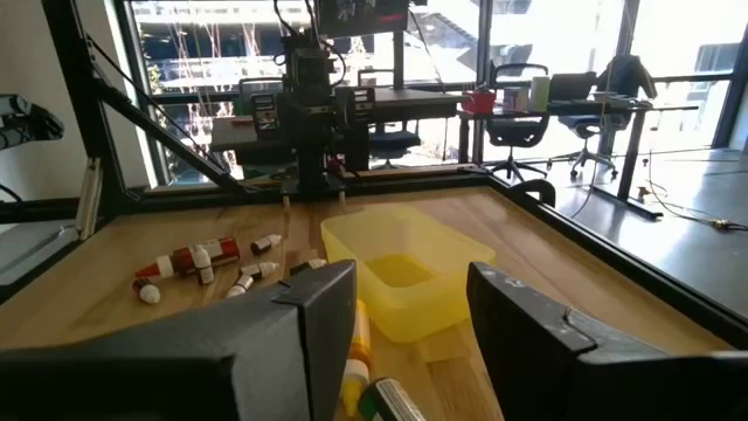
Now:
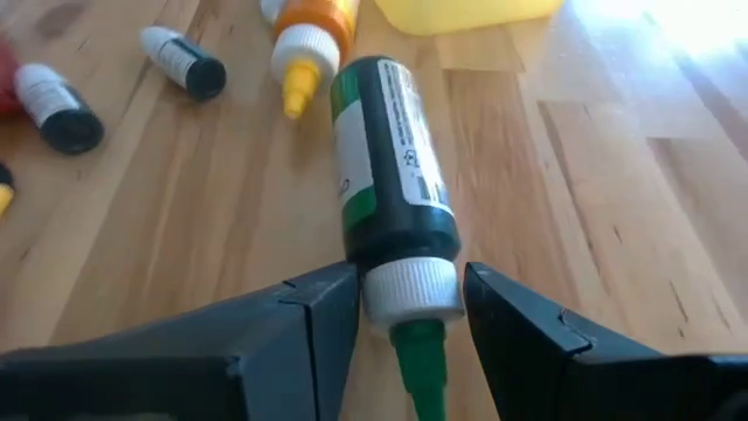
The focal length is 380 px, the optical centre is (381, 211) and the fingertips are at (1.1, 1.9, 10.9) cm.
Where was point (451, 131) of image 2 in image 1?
[439, 401]
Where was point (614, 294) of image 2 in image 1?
out of view
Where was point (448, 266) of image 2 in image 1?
out of view
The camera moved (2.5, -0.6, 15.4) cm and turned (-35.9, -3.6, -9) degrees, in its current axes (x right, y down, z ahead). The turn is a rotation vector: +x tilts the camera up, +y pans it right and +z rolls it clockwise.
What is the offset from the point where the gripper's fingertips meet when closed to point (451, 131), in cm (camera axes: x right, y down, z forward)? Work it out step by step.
Match in image 1: (439, 401)
Lens distortion: small, but the shift is too small to rely on once the turn is undone
Depth by eye ≈ 17.7 cm
Right of the camera = (x − centre x) × depth ÷ focal length = (451 − 381) × 17.7 ÷ 380 = 3.3 cm
Down from the camera = (y − centre y) × depth ÷ focal length = (131 − 211) × 17.7 ÷ 380 = -3.7 cm
Offset = (right, down, depth) − fingertips = (3.3, -3.7, 17.7) − (1.1, 1.9, 10.9) = (2.2, -5.6, 6.8) cm
Between the fingers? no
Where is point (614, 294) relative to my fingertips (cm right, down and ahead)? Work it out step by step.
Match in image 1: out of view, so can't triangulate
Depth by eye ≈ 13.6 cm
Right of the camera = (x − centre x) × depth ÷ focal length = (614 − 381) × 13.6 ÷ 380 = 8.3 cm
Down from the camera = (y − centre y) × depth ÷ focal length = (294 − 211) × 13.6 ÷ 380 = 3.0 cm
Offset = (right, down, depth) − fingertips = (8.3, 3.0, 13.6) − (1.1, 1.9, 10.9) = (7.2, 1.1, 2.7) cm
Between the fingers? no
